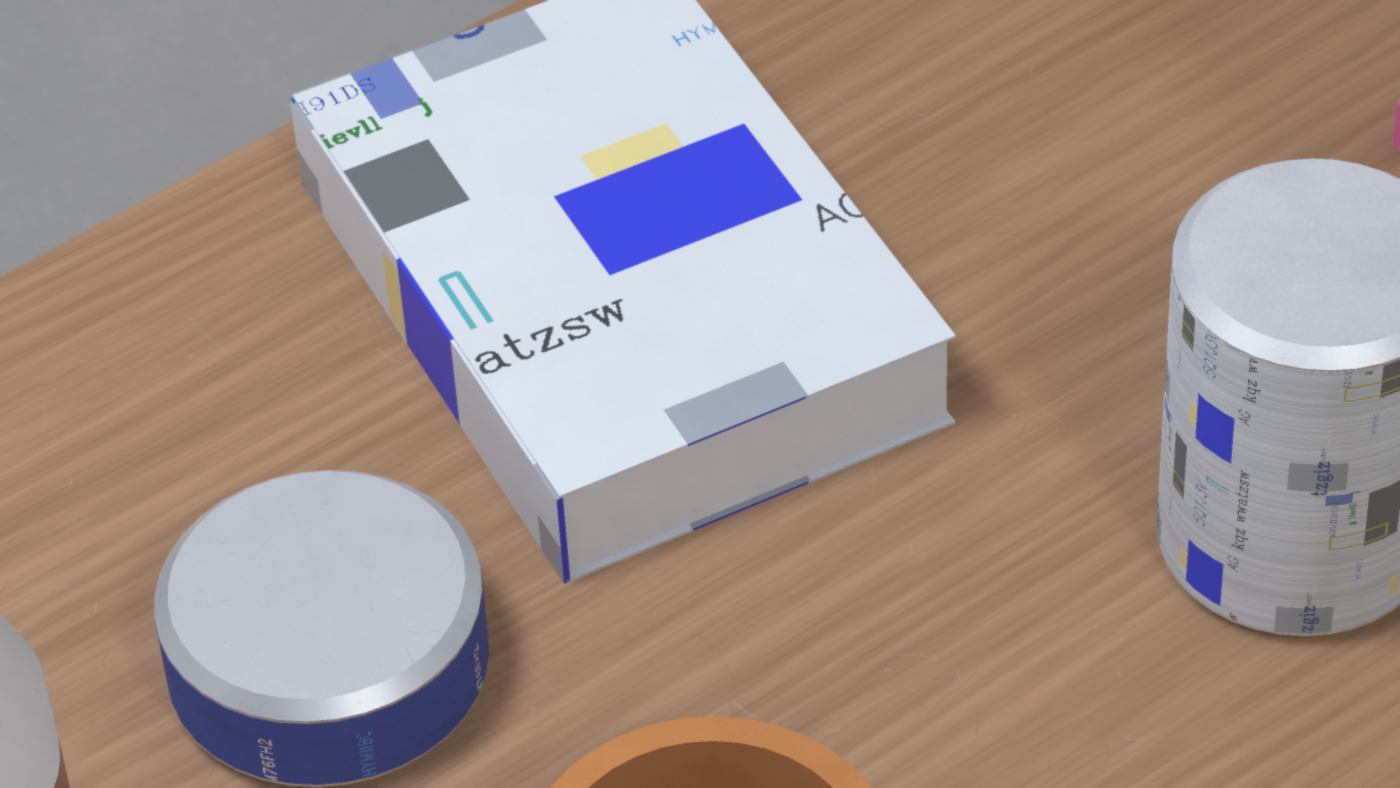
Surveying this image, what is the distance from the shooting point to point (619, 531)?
46.92 inches

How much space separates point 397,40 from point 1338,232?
1.510m

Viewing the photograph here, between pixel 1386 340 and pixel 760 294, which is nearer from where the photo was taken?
pixel 1386 340

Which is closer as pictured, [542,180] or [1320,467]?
[1320,467]

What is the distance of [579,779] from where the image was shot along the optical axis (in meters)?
1.087

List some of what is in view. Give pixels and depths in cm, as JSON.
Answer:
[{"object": "can", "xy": [322, 628], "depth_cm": 113.9}]

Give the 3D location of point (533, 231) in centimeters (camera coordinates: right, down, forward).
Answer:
(-4.6, -4.5, 123.4)

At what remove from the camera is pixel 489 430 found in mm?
1205

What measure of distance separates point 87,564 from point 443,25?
1408mm

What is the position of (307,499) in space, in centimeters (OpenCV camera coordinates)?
(-10.3, 2.8, 116.9)

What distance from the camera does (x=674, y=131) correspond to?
125.9 cm

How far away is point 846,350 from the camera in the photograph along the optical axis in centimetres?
119.8

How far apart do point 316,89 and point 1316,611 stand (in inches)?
12.91

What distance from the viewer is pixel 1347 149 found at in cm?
129.4

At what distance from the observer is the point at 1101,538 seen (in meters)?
1.196

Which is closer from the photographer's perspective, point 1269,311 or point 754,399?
point 1269,311

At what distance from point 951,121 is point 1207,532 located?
0.202m

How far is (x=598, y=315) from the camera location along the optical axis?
47.67 inches
